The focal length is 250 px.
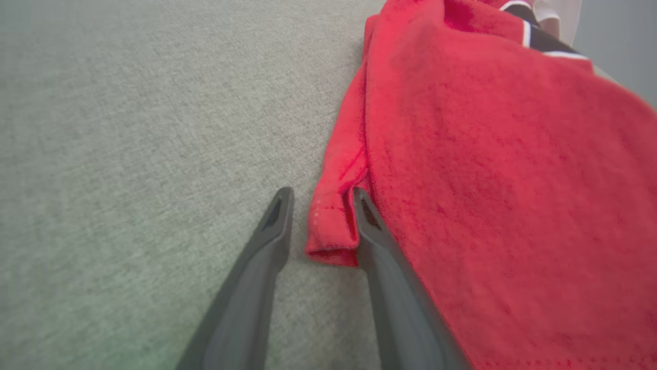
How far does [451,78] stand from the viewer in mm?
102

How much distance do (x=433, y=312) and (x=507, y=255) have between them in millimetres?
47

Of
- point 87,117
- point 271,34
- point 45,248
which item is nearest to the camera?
point 45,248

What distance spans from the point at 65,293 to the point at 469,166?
140 millimetres

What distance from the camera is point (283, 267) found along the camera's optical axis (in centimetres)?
8.9

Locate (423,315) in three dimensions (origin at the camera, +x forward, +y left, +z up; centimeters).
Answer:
(6.0, -2.3, -3.3)

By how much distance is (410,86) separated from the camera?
112 millimetres

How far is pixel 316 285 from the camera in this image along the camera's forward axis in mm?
89

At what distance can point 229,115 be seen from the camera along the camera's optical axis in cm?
11.9

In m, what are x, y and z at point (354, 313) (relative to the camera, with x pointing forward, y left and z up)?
(0.087, -0.009, -0.047)

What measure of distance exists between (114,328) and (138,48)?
5.51 inches

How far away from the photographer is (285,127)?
0.122 m

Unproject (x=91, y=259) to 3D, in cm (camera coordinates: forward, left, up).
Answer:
(7.7, 7.5, -2.6)

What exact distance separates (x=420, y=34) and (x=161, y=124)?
12.5cm

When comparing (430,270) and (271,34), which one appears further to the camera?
(271,34)

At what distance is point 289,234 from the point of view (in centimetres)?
8.8

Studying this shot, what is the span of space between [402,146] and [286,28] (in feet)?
0.432

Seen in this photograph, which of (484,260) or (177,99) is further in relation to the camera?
(177,99)

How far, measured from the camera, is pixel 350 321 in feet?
0.282

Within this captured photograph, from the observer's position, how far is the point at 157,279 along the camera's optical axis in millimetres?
79

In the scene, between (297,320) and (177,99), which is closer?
(297,320)

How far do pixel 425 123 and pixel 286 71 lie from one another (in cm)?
8.7

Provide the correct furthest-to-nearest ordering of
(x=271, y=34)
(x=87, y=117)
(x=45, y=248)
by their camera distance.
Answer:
1. (x=271, y=34)
2. (x=87, y=117)
3. (x=45, y=248)
